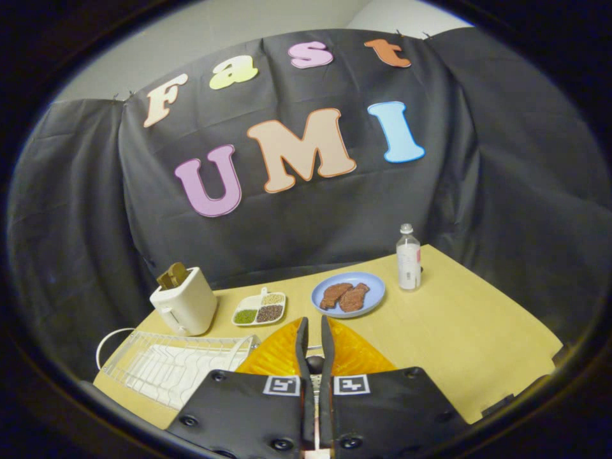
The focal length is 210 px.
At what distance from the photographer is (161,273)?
37.42 inches

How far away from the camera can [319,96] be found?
2.234 feet

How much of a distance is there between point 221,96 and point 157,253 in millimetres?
950

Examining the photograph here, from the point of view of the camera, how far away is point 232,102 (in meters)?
0.702

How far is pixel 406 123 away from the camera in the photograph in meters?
0.670

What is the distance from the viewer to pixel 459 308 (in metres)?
0.354

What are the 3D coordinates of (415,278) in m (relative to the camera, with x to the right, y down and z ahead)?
(0.286, 0.144, 0.477)

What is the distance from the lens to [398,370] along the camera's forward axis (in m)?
0.060

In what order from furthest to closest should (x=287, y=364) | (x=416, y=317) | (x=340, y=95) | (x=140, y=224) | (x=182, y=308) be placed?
1. (x=140, y=224)
2. (x=340, y=95)
3. (x=182, y=308)
4. (x=416, y=317)
5. (x=287, y=364)

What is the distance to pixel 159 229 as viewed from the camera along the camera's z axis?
2.874ft

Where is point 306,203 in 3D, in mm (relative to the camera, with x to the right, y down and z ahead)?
(3, -119, 814)

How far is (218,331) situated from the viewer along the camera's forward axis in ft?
1.692

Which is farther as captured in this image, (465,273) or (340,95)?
(340,95)

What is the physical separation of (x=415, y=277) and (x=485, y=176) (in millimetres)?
648

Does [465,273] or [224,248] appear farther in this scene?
[224,248]

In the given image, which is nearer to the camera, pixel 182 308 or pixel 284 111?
pixel 182 308

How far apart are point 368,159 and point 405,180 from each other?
0.174 meters

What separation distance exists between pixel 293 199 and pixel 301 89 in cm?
54.6

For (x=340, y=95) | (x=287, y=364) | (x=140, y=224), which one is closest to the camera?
(x=287, y=364)

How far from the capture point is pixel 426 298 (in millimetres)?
438

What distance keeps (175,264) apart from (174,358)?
34.1cm

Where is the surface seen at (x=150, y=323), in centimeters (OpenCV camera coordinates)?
(-64.4, 42.7, 58.6)

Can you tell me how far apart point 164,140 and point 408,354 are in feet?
4.143
